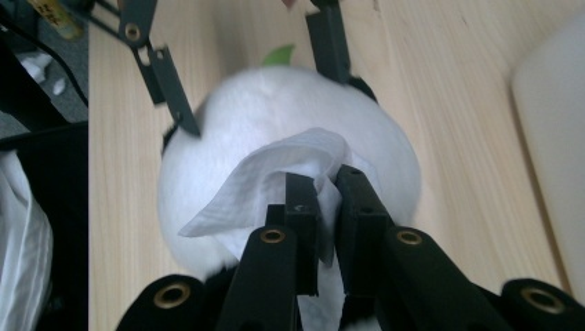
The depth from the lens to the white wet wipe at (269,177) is 10.3 centimeters.
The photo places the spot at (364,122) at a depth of 13.9 centimeters.
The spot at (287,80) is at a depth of 14.2 centimeters.
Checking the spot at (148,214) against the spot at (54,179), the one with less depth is the spot at (148,214).
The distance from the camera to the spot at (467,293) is 5.4 centimeters.
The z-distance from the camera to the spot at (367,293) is 7.8 centimeters.
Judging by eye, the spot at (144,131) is 23.5 centimeters from the camera.
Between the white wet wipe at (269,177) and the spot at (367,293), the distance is 4.7 centimeters.
